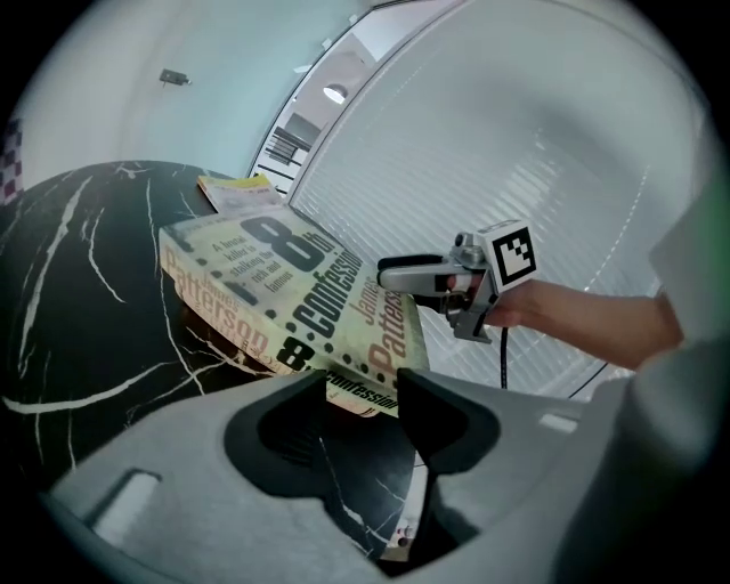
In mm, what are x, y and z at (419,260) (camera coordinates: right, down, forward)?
(83, -41, 251)

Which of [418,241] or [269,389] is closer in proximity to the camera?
[269,389]

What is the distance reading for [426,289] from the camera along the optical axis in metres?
0.20

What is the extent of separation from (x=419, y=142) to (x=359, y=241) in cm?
33.7

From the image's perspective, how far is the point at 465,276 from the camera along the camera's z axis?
0.18m

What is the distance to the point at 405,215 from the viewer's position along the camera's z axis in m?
0.42

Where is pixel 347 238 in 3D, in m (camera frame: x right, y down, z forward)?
(-0.053, -0.154, 0.527)

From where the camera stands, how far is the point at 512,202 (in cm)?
28.2

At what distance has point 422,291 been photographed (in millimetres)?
197

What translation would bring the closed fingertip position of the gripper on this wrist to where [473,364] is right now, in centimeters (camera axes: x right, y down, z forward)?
(23.5, 11.7, 21.4)

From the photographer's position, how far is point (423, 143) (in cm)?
37.4

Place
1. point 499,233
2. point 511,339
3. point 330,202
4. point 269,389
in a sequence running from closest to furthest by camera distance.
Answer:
point 269,389 → point 499,233 → point 511,339 → point 330,202

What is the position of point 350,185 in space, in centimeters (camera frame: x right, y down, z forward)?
(-4.4, -33.6, 51.3)

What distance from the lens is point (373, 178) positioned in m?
0.47

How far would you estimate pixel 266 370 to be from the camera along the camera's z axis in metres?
0.14

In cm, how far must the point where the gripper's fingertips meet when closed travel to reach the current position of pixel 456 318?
15.3

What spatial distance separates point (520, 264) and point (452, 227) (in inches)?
9.60

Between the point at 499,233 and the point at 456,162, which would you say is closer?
the point at 499,233

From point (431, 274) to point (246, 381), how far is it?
8.36 inches

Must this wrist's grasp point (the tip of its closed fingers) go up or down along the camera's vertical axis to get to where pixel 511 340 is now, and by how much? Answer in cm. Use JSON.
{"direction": "down", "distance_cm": 5.5}

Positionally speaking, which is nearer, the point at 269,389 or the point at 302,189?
the point at 269,389

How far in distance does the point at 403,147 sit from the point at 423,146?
0.06 m

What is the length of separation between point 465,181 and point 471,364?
1.382 ft

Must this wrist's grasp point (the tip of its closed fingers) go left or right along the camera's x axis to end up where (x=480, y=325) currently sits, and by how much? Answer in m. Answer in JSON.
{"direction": "right", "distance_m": 0.150}

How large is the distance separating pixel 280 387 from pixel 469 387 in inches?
3.27

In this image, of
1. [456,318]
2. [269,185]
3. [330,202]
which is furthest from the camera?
[330,202]

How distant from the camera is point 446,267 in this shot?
0.19m
